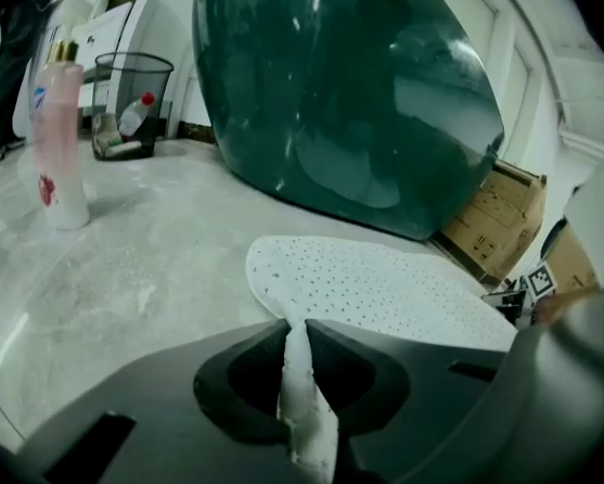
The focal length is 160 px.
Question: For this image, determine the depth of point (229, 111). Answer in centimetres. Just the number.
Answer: 26.0

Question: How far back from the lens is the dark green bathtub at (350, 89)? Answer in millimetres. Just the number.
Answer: 210

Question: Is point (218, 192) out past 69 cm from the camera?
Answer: No

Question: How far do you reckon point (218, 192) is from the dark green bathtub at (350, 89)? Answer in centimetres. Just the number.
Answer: 31.5

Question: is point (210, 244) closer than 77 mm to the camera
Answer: No

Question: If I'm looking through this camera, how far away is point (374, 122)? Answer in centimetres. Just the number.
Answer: 25.2

